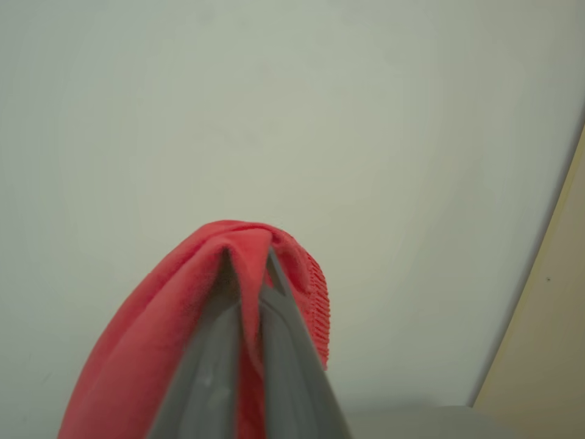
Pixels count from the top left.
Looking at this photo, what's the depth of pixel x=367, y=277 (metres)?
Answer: 0.594m
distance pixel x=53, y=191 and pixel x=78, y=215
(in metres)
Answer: 0.047m
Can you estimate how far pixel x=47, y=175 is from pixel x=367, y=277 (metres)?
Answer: 0.564m
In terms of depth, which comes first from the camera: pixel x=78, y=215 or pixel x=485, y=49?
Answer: Pixel x=78, y=215
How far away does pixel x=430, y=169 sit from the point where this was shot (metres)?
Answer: 0.576m
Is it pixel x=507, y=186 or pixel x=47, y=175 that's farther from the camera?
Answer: Pixel x=507, y=186
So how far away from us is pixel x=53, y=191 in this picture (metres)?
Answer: 0.405m
